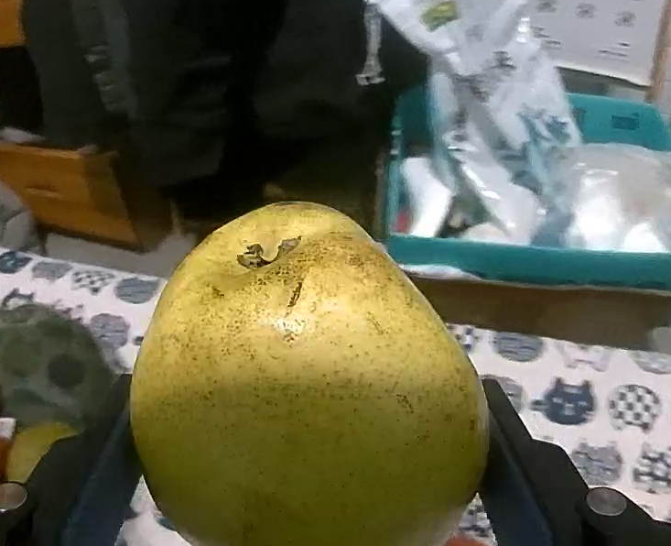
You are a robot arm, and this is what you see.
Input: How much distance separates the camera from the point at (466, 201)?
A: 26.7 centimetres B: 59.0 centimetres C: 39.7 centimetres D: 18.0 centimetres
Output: B: 59.0 centimetres
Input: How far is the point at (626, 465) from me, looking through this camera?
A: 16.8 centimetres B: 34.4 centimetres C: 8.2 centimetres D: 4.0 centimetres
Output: B: 34.4 centimetres
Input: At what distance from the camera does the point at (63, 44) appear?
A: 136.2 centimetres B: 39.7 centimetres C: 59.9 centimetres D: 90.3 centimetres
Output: C: 59.9 centimetres
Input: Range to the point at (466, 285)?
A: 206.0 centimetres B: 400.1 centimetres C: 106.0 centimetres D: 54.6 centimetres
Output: D: 54.6 centimetres
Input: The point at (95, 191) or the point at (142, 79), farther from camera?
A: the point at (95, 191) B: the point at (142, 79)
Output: A: the point at (95, 191)
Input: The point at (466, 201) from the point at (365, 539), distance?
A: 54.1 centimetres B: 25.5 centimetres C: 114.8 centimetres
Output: A: 54.1 centimetres
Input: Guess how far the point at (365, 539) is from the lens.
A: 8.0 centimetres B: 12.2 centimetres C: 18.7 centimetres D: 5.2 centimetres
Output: A: 8.0 centimetres
